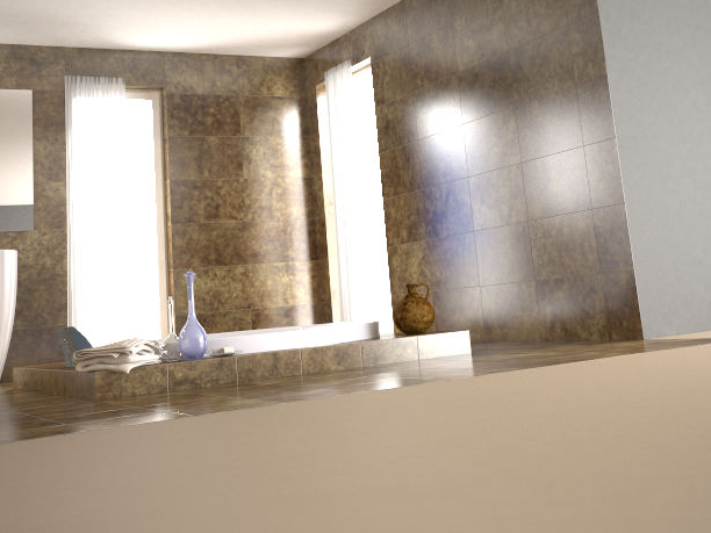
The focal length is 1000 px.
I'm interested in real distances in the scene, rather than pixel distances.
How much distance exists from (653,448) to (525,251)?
4.29m

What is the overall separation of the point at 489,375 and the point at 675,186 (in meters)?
2.19

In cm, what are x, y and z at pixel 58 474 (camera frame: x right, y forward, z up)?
(-65, 238, -45)

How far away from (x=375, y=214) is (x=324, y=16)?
185cm

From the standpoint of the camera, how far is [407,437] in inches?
95.3

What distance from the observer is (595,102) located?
18.0 feet

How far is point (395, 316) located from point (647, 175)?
5.18ft

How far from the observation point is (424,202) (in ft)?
23.5

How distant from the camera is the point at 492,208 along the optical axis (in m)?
6.44

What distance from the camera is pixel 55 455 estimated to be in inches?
108

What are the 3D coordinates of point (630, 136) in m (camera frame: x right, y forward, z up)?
(1.51, 5.42, 0.71)

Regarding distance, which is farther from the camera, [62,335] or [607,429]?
[62,335]

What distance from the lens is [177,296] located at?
321 inches

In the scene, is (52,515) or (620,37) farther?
(620,37)

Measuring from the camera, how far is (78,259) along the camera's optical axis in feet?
25.5

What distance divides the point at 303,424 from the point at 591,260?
10.3ft

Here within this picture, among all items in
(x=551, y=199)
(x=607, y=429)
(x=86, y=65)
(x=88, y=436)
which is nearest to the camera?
(x=607, y=429)

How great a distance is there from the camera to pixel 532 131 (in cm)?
600

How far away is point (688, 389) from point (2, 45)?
250 inches

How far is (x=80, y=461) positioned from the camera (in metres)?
2.56

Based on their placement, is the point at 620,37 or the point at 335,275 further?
the point at 335,275

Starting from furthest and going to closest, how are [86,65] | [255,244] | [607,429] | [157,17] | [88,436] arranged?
[255,244]
[86,65]
[157,17]
[88,436]
[607,429]

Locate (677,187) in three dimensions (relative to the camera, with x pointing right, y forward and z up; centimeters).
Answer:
(180, 555, 44)
